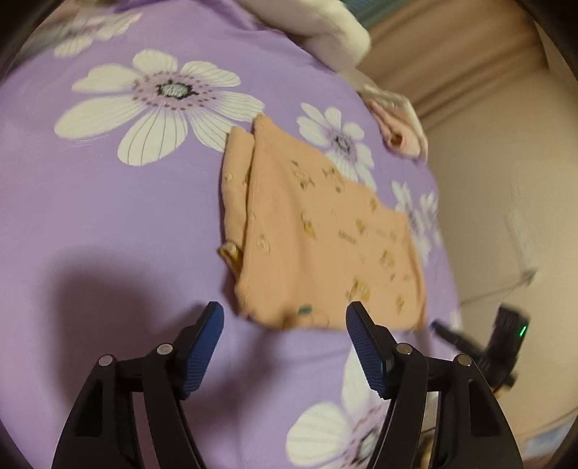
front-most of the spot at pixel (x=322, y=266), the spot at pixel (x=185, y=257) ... The spot at pixel (x=185, y=257)
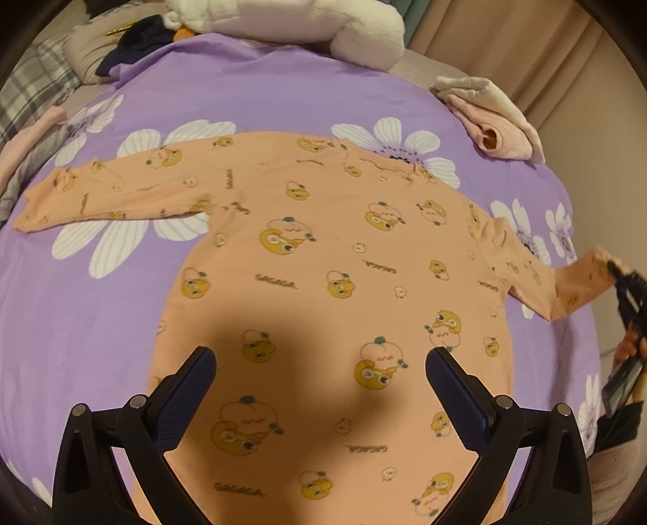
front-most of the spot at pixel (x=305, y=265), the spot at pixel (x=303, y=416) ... The spot at pixel (x=303, y=416)
